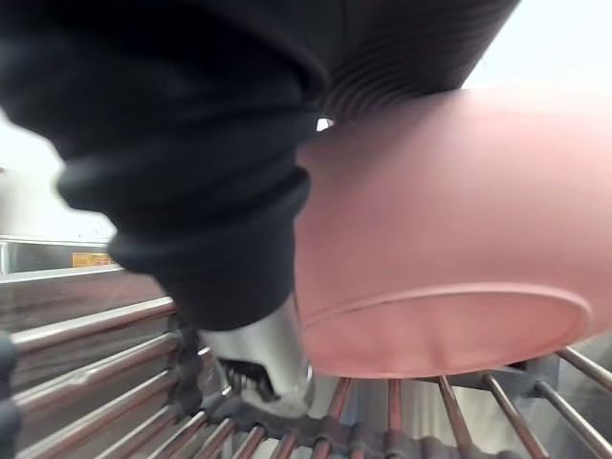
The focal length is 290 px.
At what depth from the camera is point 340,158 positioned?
0.080m

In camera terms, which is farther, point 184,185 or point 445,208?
point 445,208

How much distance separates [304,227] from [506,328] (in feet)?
0.329

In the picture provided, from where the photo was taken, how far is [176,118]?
43 mm

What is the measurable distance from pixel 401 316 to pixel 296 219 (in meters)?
0.095

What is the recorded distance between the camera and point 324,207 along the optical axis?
79mm

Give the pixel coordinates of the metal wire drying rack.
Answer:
[86, 354]

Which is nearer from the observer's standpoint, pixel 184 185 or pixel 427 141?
pixel 184 185

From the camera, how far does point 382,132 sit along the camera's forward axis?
0.265 ft

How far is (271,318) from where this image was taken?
68 millimetres

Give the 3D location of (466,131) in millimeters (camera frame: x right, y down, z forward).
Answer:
(44, -29, 77)

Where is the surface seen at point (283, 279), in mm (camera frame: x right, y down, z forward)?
(-3, 9, 67)

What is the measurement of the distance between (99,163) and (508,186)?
0.089 metres

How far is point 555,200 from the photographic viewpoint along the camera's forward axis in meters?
0.073

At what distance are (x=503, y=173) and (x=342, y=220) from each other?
1.66 inches

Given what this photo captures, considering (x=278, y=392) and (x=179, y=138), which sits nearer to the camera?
(x=179, y=138)

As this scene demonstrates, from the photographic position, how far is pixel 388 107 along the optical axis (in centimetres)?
8.5

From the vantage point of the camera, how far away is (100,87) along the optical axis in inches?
1.56

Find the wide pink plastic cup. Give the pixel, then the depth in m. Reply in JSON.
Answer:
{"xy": [449, 238], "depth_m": 0.076}
